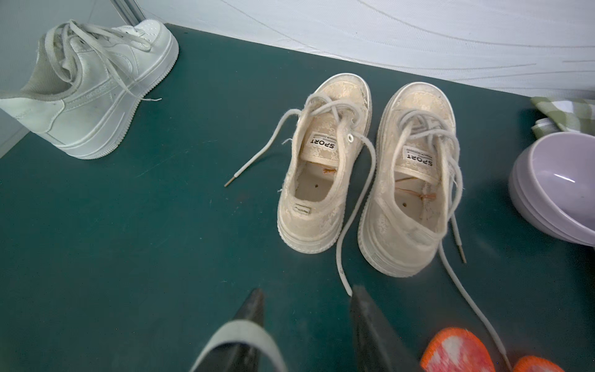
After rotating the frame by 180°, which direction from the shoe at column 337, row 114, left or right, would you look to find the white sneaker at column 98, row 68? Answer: right
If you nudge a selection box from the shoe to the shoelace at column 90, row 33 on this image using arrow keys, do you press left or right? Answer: left
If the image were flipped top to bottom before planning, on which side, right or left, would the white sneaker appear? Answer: left
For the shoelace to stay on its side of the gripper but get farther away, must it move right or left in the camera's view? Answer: left
